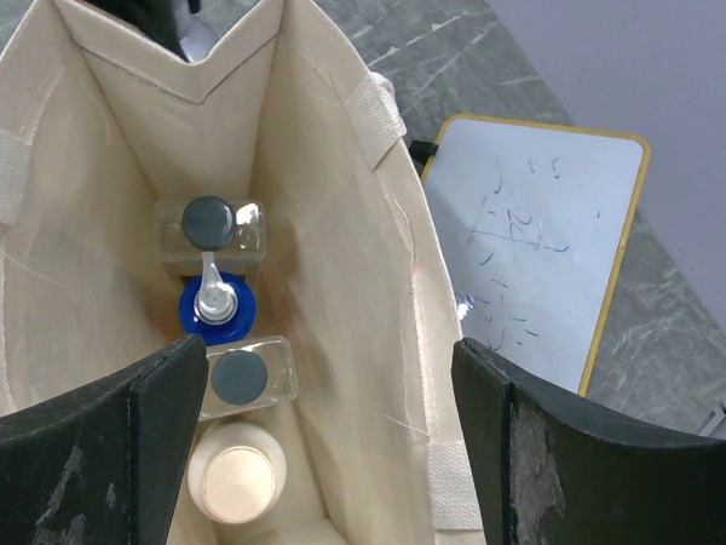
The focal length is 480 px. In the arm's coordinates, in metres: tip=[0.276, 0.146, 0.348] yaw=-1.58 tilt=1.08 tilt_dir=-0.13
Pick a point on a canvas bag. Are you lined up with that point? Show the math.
Canvas bag: at (94, 126)
Going straight down, the gripper lands at: (283, 359)
Gap right in the image ≈ -0.114 m
Gap up in the image ≈ 0.125 m
Image right, in the arm's axes = (cos(yaw), sin(yaw)) = (cos(-1.58), sin(-1.58)) = (-0.009, -1.000)
Image up, in the arm's axes = (-sin(yaw), cos(yaw)) = (1.000, -0.009)
Move = gap right × image right + gap up × image up = -0.114 × (-0.009, -1.000) + 0.125 × (1.000, -0.009) = (0.126, 0.113) m
Target = tip + move = (0.276, 0.146) + (0.126, 0.113) = (0.402, 0.259) m
Length of the move = √(0.126² + 0.113²) = 0.169 m
Lined up (within 0.02 m)? 0.169 ≥ 0.02, so no
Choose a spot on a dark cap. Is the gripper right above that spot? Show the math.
Dark cap: at (208, 217)
Going straight down, the gripper lands at: (283, 359)
Gap right in the image ≈ -0.053 m
Gap up in the image ≈ 0.090 m
Image right, in the arm's axes = (cos(yaw), sin(yaw)) = (cos(-1.58), sin(-1.58)) = (-0.009, -1.000)
Image up, in the arm's axes = (-sin(yaw), cos(yaw)) = (1.000, -0.009)
Move = gap right × image right + gap up × image up = -0.053 × (-0.009, -1.000) + 0.090 × (1.000, -0.009) = (0.090, 0.052) m
Target = tip + move = (0.276, 0.146) + (0.090, 0.052) = (0.366, 0.198) m
Length of the move = √(0.090² + 0.052²) = 0.104 m
Lined up (within 0.02 m)? 0.104 ≥ 0.02, so no
